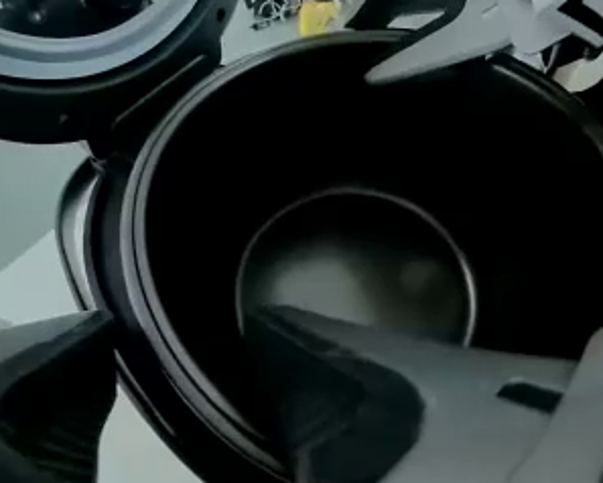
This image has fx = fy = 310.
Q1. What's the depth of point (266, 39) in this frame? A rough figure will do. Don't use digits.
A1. One thousand six hundred ten millimetres.

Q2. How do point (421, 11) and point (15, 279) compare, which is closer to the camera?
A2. Point (421, 11).

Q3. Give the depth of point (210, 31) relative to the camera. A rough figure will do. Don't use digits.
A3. One hundred seventy-two millimetres.

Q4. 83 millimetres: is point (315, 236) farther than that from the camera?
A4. Yes.

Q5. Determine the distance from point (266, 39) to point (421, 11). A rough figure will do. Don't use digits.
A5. One thousand seven hundred seventy-two millimetres.

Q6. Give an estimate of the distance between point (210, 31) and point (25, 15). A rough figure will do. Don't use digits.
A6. One hundred twenty-nine millimetres.

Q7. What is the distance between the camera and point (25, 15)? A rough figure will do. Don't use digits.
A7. Sixty-eight millimetres.

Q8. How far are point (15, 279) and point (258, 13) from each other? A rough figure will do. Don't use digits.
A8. Two thousand two hundred seventeen millimetres.

